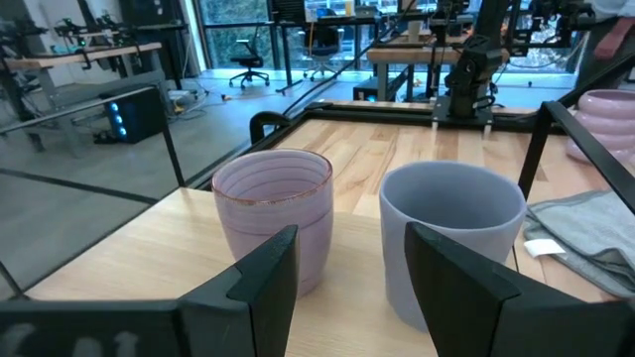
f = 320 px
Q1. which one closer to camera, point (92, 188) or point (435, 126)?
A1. point (435, 126)

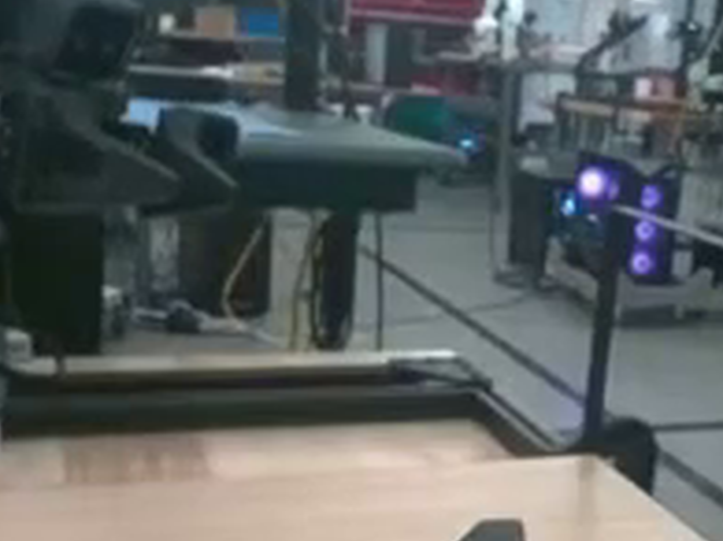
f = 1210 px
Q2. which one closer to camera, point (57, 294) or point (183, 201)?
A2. point (183, 201)

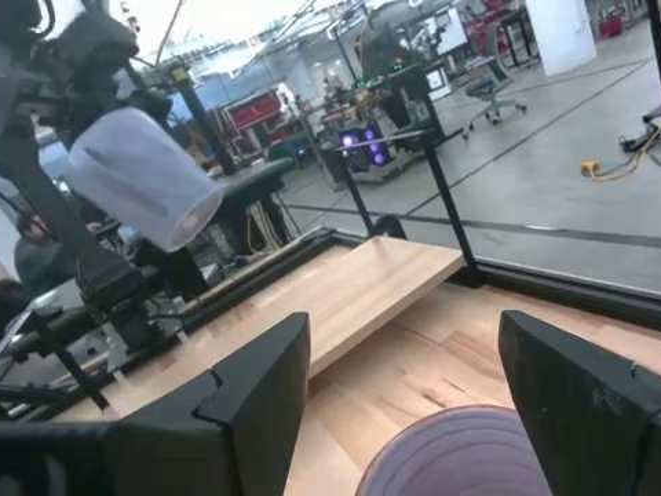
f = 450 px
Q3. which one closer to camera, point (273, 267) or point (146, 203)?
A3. point (146, 203)

